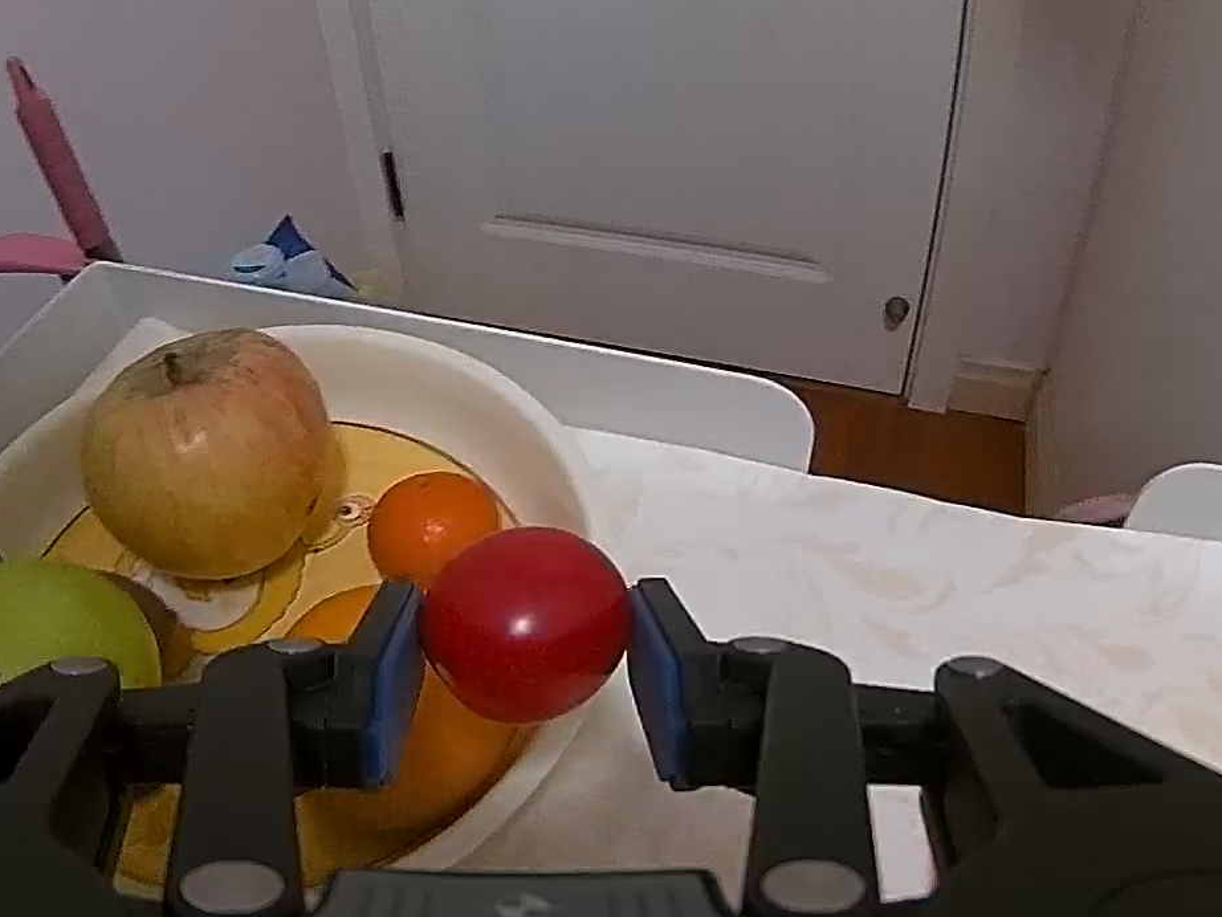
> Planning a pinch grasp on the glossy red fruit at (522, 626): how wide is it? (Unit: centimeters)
2.8
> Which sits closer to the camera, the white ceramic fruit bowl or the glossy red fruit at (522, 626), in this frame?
glossy red fruit
